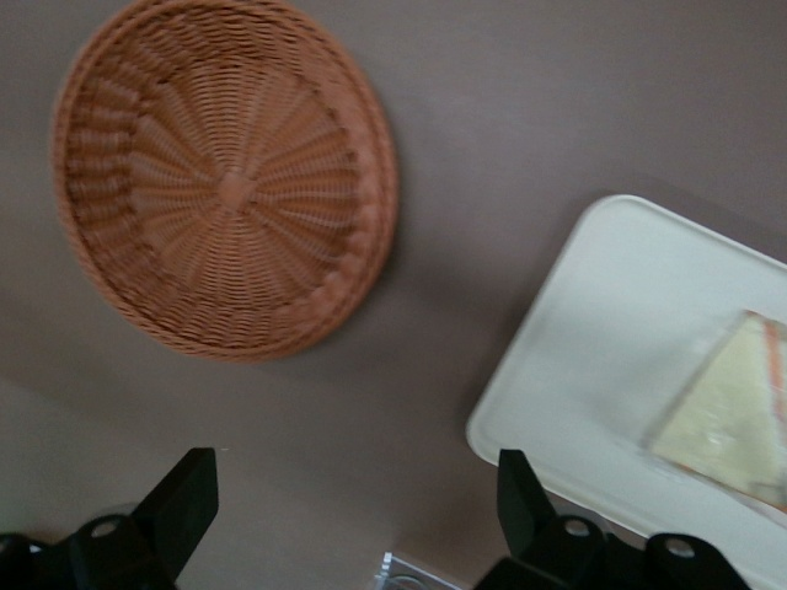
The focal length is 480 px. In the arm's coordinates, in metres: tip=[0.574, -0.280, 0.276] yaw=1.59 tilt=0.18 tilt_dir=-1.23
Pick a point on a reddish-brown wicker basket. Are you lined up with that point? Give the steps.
Reddish-brown wicker basket: pixel (225, 166)
Spot straight below the gripper: (434, 292)
Gap right in the picture ~ -0.182 m
Gap up in the picture ~ 0.112 m
Picture right, in the arm's axes = (cos(yaw), sin(yaw)) = (cos(1.59), sin(1.59)) = (-0.019, 1.000)
Picture up, in the arm's axes = (-sin(yaw), cos(yaw)) = (-1.000, -0.019)
Move = gap right * picture right + gap up * picture up = -0.182 * (-0.019, 1.000) + 0.112 * (-1.000, -0.019) = (-0.109, -0.184) m
Goal = tip + move = (0.574, -0.280) + (-0.109, -0.184) = (0.465, -0.464) m
Length of the move = sqrt((-0.109)**2 + (-0.184)**2) = 0.214 m
Lined up (within 0.02 m)? 0.214 >= 0.02, so no
